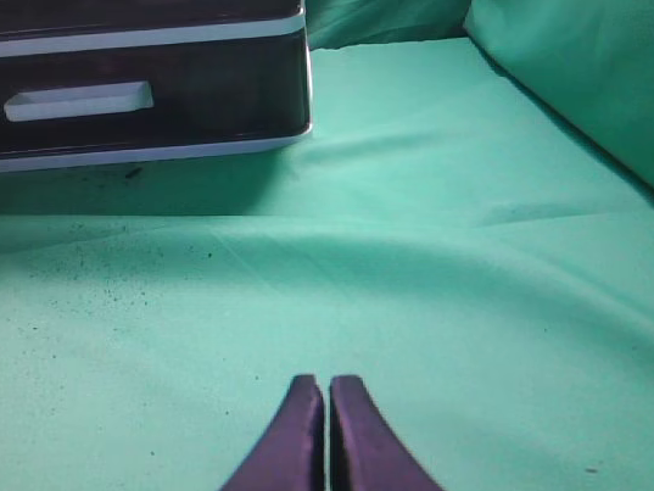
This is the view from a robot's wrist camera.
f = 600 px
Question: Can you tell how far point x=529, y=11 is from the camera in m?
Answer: 0.548 m

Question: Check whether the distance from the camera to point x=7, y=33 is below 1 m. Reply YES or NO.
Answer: YES

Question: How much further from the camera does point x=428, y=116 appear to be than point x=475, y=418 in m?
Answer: 0.238 m

